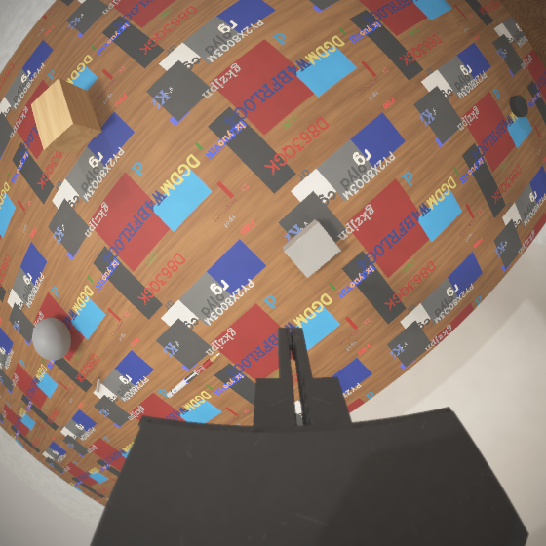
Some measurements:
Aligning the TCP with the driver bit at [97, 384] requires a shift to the left.
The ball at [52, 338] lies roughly 29.7 cm from the fingertips.
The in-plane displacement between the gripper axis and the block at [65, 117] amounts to 20.5 cm left and 17.3 cm up.
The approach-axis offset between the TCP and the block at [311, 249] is 10.1 cm.
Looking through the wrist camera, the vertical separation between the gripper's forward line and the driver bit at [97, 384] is 16.5 cm down.
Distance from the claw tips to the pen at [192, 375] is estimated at 20.3 cm.
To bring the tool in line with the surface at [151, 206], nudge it left.
